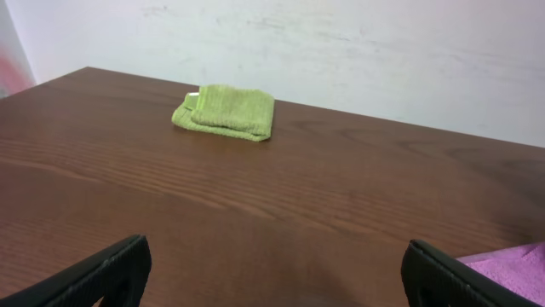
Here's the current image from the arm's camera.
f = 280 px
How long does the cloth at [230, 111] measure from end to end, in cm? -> around 16.0 cm
